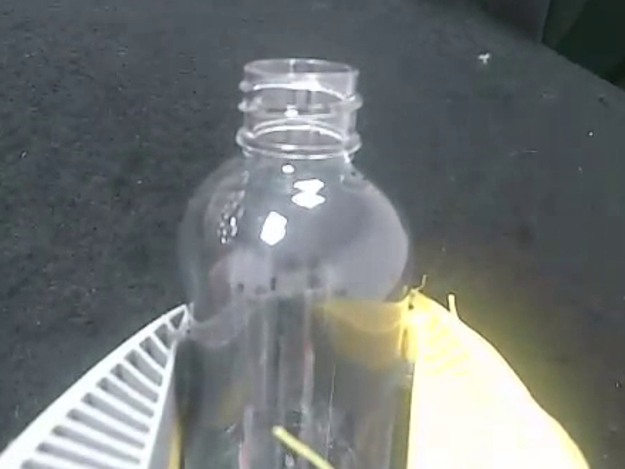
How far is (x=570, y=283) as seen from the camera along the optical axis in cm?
27.8

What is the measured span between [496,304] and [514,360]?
2.4 cm

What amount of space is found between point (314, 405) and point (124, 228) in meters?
0.147

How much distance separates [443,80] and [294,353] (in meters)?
0.278

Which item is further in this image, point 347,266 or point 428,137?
point 428,137

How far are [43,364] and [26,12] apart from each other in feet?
0.586

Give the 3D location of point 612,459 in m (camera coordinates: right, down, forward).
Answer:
(0.104, 0.078, 0.232)

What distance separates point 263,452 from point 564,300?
0.199 metres

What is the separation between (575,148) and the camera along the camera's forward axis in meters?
0.343

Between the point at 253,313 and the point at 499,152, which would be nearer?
the point at 253,313

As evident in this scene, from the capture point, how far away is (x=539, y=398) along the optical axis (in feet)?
0.784

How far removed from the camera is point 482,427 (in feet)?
0.305

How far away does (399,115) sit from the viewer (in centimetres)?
31.8

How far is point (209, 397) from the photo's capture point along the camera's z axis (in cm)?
10.9

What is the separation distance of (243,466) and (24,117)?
198 millimetres

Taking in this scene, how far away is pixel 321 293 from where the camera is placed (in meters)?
0.102

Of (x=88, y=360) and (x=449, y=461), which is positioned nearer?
(x=449, y=461)

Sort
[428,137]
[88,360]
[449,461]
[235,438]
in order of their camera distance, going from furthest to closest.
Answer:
[428,137], [88,360], [235,438], [449,461]

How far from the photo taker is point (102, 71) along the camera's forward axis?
0.281 m

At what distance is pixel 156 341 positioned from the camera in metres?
0.110

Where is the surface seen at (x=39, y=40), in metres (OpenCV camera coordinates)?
(-0.122, -0.086, 0.282)

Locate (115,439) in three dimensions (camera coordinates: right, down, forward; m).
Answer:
(-0.027, 0.029, 0.091)

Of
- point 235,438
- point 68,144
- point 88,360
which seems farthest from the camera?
point 68,144
